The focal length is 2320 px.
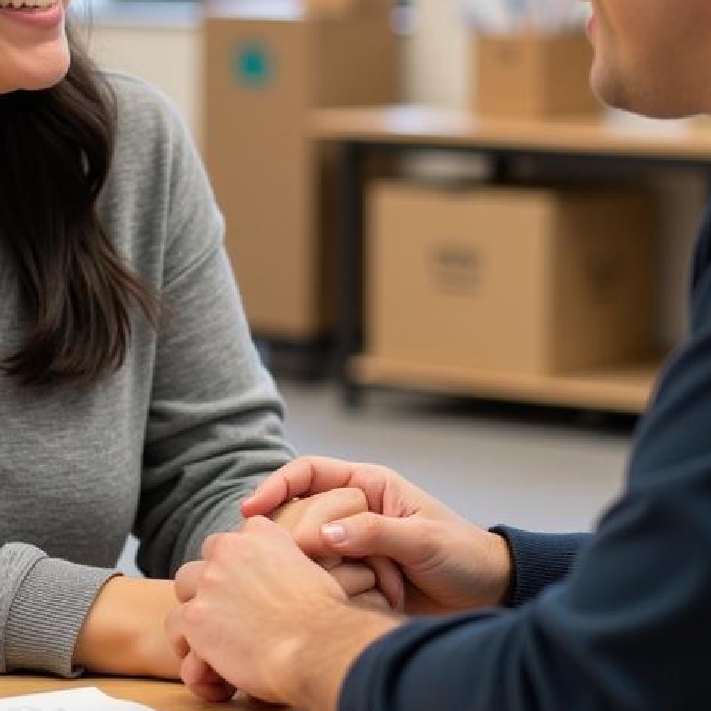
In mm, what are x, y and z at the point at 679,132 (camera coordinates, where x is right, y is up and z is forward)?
(719, 494, 5150)

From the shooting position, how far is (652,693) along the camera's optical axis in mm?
1036

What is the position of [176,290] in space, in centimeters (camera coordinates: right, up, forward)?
(-15, 5, 193)

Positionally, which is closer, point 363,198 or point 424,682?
point 424,682

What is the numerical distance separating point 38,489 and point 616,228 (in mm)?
3867

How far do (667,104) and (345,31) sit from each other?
4687 mm

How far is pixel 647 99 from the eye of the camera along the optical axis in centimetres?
126

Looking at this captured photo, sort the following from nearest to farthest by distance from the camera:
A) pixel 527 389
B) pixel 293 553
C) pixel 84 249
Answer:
pixel 293 553, pixel 84 249, pixel 527 389

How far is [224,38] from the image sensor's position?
5.94m

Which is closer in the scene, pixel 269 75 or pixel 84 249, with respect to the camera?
pixel 84 249

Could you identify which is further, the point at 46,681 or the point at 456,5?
the point at 456,5

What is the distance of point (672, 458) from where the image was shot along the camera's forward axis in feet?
3.44

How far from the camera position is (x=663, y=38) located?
1.23 m

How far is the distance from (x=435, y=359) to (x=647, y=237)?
2.01ft

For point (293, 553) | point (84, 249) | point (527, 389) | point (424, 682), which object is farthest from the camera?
point (527, 389)

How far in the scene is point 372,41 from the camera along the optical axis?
5999 millimetres

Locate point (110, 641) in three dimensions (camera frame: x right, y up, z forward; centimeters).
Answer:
(-15, -18, 148)

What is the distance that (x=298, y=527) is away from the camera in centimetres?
153

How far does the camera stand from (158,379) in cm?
192

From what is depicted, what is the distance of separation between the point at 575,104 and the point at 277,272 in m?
0.91

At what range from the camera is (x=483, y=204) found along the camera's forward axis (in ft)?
17.7

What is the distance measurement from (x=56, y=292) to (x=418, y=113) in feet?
13.5

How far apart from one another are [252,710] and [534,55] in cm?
417
